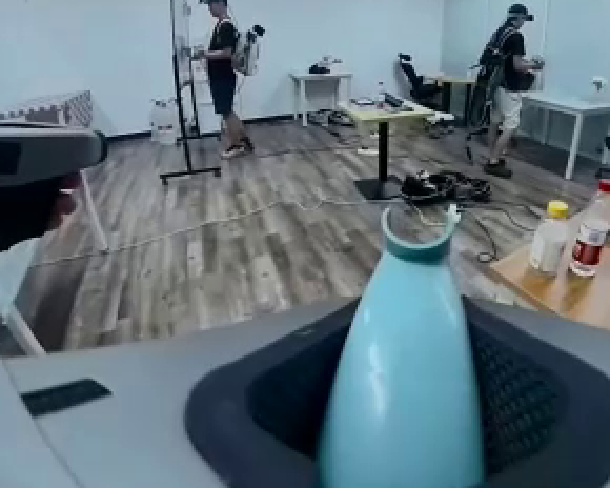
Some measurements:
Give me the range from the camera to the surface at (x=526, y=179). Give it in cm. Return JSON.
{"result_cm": 251.7}

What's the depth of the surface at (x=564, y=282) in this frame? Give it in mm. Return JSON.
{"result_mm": 554}

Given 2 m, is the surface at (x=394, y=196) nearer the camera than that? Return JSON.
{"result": false}

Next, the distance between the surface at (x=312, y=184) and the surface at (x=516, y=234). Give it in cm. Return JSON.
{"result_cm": 180.8}

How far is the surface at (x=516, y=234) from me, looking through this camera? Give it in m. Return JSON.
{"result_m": 1.902}

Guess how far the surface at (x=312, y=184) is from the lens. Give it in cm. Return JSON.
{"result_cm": 294.3}

